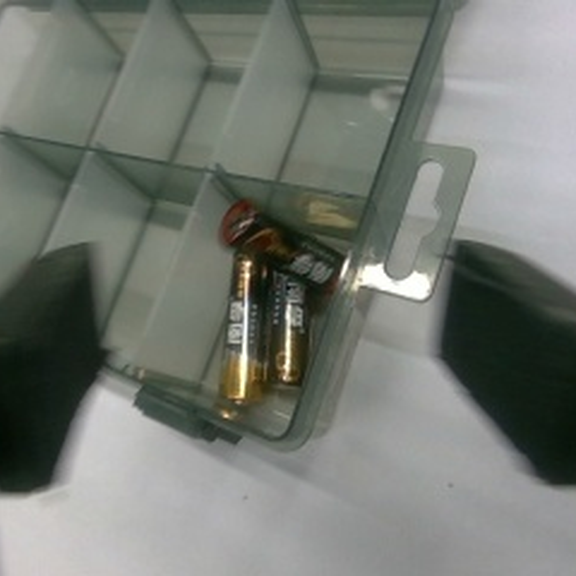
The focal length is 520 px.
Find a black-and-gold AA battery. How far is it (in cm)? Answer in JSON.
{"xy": [241, 385], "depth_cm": 15.4}
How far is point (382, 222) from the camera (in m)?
0.132
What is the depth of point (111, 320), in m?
0.203
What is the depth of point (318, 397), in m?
0.127
